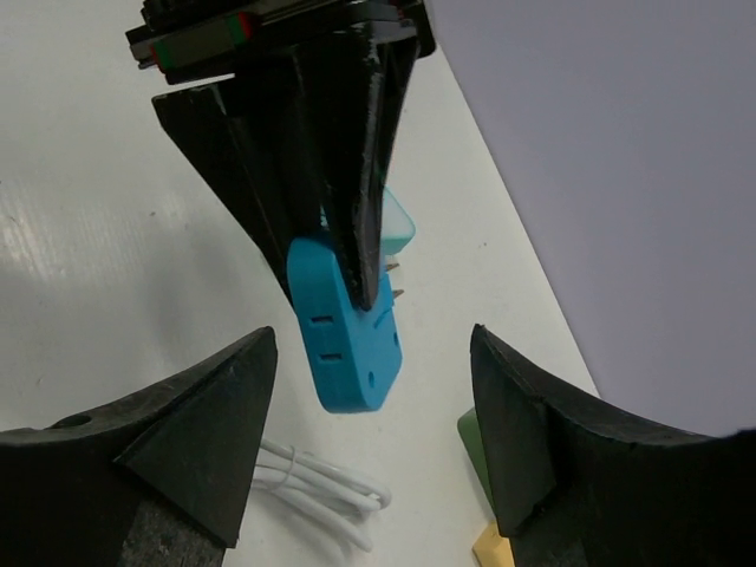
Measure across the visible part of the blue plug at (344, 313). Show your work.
Actual size ≈ 5.5 cm
Edge pixels: (332, 250), (364, 409)
Size in pixels = √((364 − 332)² + (409 − 250)²) = 162 px
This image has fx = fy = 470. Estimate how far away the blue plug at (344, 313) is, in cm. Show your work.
Depth = focal length × actual size / size in pixels = 470 × 5.5 / 162 = 16.0 cm
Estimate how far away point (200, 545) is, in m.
0.092
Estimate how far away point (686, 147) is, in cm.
55.6
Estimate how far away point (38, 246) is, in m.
0.265
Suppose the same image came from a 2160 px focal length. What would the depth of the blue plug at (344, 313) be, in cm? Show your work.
Depth = focal length × actual size / size in pixels = 2160 × 5.5 / 162 = 73.3 cm
